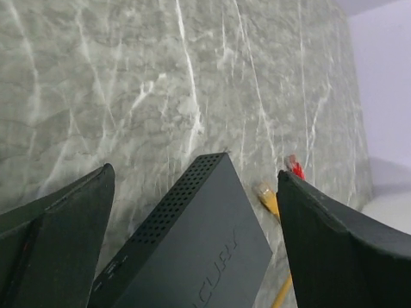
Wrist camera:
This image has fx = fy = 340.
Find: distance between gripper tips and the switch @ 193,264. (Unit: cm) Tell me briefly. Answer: Measured from the fingertips, the switch @ 193,264 is 7.0 centimetres away.
